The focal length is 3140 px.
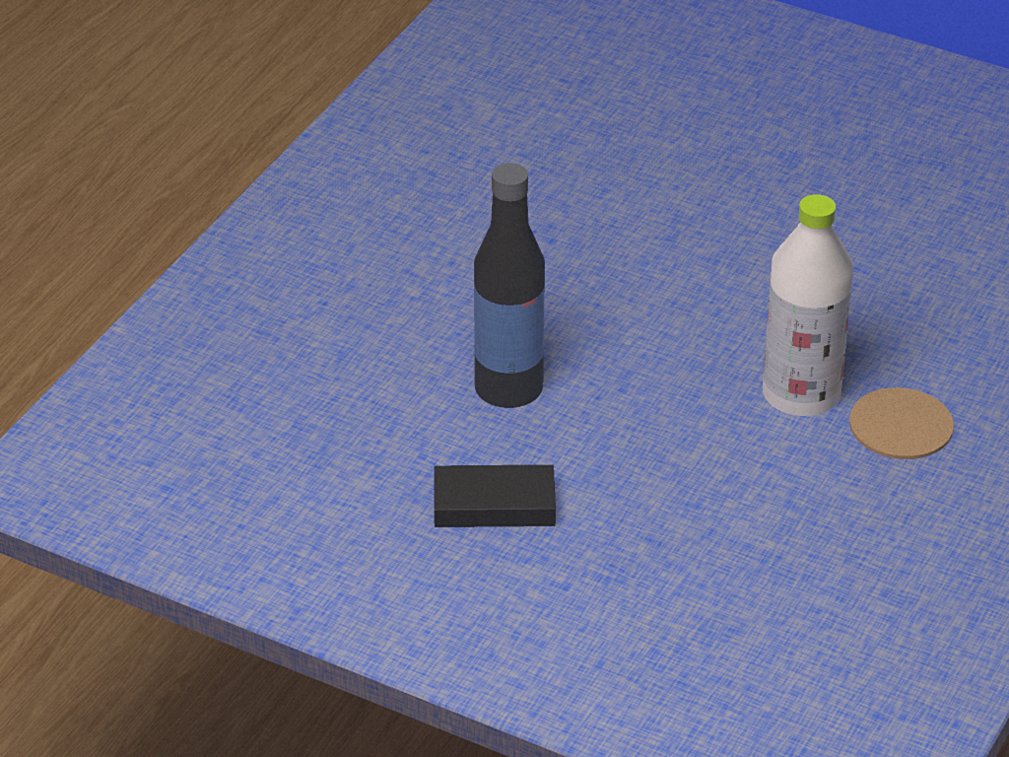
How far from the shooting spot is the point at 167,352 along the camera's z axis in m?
2.776

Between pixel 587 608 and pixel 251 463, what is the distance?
13.03 inches

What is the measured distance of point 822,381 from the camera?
8.831 ft

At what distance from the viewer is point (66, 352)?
12.226ft

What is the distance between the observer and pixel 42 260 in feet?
12.659

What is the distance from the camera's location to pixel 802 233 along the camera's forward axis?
8.585ft

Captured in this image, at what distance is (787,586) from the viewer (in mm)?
2554

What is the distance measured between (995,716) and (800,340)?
1.272 feet

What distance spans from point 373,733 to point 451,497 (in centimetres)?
71.8

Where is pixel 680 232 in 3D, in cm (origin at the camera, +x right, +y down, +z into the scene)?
(16.3, -13.6, 290.9)

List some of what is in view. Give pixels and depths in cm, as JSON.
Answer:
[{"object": "bottle", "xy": [508, 298], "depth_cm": 264.1}, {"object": "box", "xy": [494, 496], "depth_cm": 260.4}]

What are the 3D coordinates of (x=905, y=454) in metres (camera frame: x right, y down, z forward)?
(0.341, 0.065, 2.671)

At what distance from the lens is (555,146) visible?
3010 millimetres

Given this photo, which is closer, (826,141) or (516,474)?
(516,474)

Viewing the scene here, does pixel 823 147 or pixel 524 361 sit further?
pixel 823 147

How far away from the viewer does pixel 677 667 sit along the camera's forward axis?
8.152 ft

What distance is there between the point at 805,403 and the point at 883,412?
0.226 ft

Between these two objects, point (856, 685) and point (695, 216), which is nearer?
point (856, 685)
